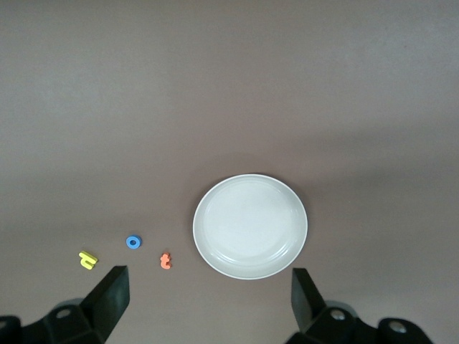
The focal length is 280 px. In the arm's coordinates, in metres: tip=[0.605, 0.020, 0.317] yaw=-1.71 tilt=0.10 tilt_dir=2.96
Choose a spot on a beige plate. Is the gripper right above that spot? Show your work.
Beige plate: pixel (251, 226)
Spot straight below the gripper: (223, 168)
Gap right in the image ≈ 0.047 m
Gap up in the image ≈ -0.107 m
Image right, in the arm's axes = (cos(yaw), sin(yaw)) = (cos(-1.71), sin(-1.71)) = (-0.139, -0.990)
Image up, in the arm's axes = (-sin(yaw), cos(yaw)) = (0.990, -0.139)
Move = gap right · image right + gap up · image up = 0.047 · (-0.139, -0.990) + (-0.107) · (0.990, -0.139) = (-0.112, -0.032) m
Goal = tip + move = (0.605, 0.020) + (-0.112, -0.032) = (0.493, -0.012) m
Distance to move = √((-0.112)² + (-0.032)²) = 0.116 m
Lined up (within 0.02 m)? 0.116 ≥ 0.02, so no
